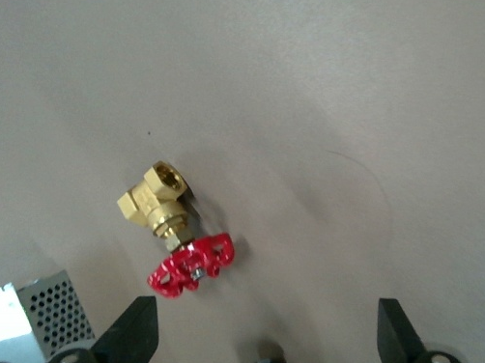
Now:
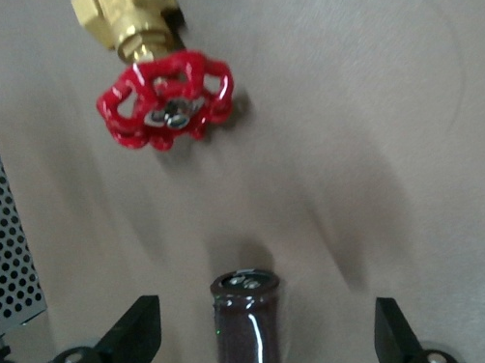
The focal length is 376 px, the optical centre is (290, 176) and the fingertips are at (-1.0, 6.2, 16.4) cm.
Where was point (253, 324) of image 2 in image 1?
out of view
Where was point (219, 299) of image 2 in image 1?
out of view
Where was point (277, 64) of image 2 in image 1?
[261, 215]
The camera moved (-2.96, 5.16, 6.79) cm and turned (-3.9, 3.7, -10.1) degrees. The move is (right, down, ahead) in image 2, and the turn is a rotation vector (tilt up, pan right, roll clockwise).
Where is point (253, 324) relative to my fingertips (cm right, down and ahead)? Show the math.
Match in image 1: out of view, so can't triangulate
Depth ≈ 15.6 cm
Right of the camera = (x - centre x) · depth / focal length = (253 - 290) · 15.6 / 376 = -1.5 cm
Down from the camera = (y - centre y) · depth / focal length = (324 - 176) · 15.6 / 376 = 6.1 cm
From the fingertips = (right, down, depth) - fingertips = (-1.5, 6.1, 15.6) - (-1.0, 6.2, 16.4) = (-0.5, -0.1, -0.8) cm
Is that point where the fingertips would close? yes
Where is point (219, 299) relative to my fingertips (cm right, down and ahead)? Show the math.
Match in image 1: out of view, so can't triangulate
Depth ≈ 15.6 cm
Right of the camera = (x - centre x) · depth / focal length = (219 - 290) · 15.6 / 376 = -2.9 cm
Down from the camera = (y - centre y) · depth / focal length = (299 - 176) · 15.6 / 376 = 5.1 cm
From the fingertips = (right, down, depth) - fingertips = (-2.9, 5.1, 15.6) - (-1.0, 6.2, 16.4) = (-1.9, -1.1, -0.8) cm
Is that point where the fingertips would close? maybe
